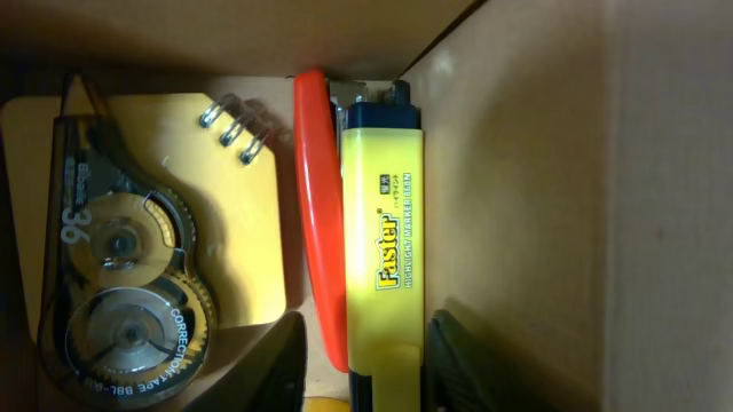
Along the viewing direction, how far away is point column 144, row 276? About 11.0 cm.
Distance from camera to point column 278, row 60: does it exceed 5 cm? Yep.
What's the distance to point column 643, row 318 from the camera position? About 5.3 cm.
